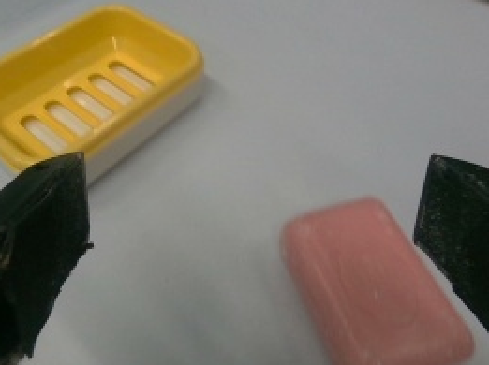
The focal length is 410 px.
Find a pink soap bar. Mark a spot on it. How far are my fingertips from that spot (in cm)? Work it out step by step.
Where the fingertips would meet: pixel (243, 180), depth ~ 11.2 cm
Pink soap bar: pixel (392, 328), depth ~ 15.8 cm
Forward = object depth - fingertip depth = 15.8 - 11.2 = 4.6 cm
Right of the fingertips ~ 6.2 cm
Down from the fingertips ~ 6.0 cm
Straight-line distance = sqrt(forward**2 + right**2 + down**2) = sqrt(4.6**2 + 6.2**2 + 6.0**2) = 9.8 cm
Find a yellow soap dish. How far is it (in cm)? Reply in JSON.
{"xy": [90, 87], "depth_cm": 26.3}
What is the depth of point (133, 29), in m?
0.28
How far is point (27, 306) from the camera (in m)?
0.07
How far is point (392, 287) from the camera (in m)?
0.17
